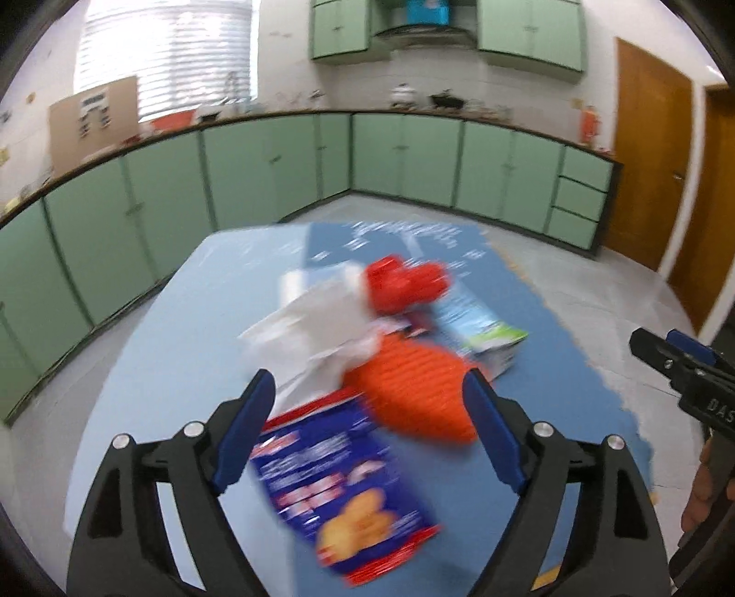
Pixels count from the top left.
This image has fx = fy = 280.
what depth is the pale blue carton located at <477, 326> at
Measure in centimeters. I'd say 26.7 centimeters.
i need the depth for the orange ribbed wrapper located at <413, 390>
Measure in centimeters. Estimated at 18.8 centimeters.
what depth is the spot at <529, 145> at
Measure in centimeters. Depth: 145.5 centimeters.
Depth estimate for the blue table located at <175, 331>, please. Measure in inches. 10.8 inches from the camera.
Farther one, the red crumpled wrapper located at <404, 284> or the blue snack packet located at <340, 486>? The red crumpled wrapper, by depth.
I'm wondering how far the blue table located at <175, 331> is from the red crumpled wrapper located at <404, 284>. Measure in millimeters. roughly 267 millimeters
